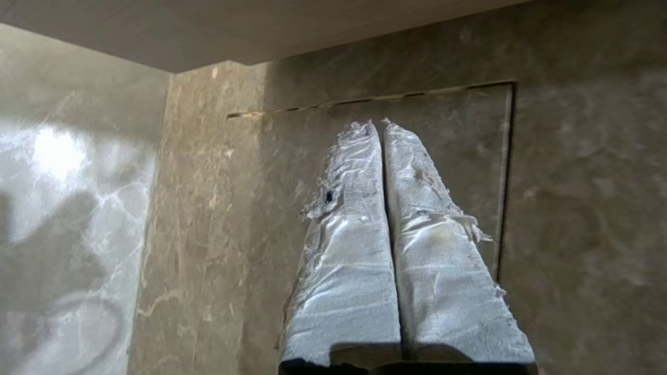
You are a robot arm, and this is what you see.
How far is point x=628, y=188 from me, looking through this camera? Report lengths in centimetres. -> 24.7 centimetres.
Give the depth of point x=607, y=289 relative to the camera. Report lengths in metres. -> 0.248 metres, roughly.
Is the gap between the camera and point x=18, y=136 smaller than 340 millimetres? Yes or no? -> no
